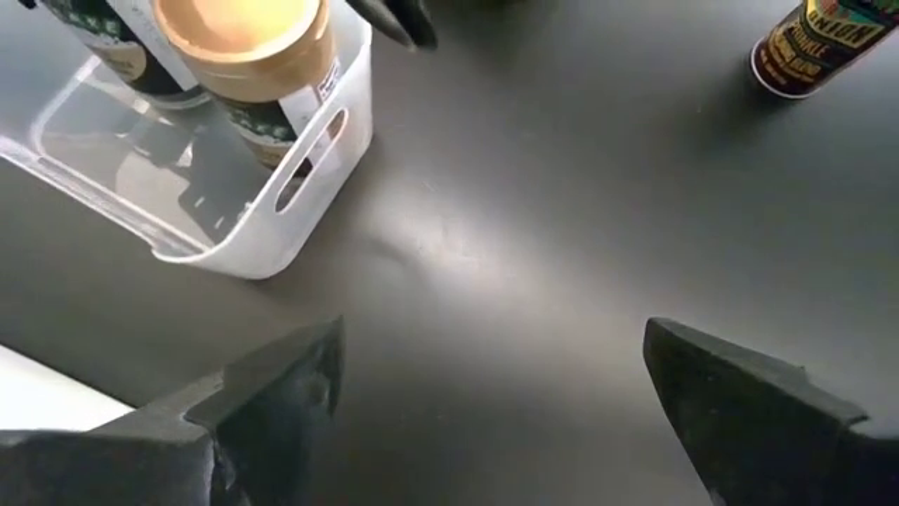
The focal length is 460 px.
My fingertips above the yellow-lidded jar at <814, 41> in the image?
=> No.
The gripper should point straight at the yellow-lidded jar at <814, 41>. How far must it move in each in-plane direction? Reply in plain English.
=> To line the gripper up with the yellow-lidded jar at <814, 41>, it should move 7.9 in to the right and 3.2 in up.
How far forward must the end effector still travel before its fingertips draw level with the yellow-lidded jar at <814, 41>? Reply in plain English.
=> The fingertips would draw level with the yellow-lidded jar at <814, 41> after a forward move of 7.7 in.
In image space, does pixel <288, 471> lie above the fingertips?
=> No.
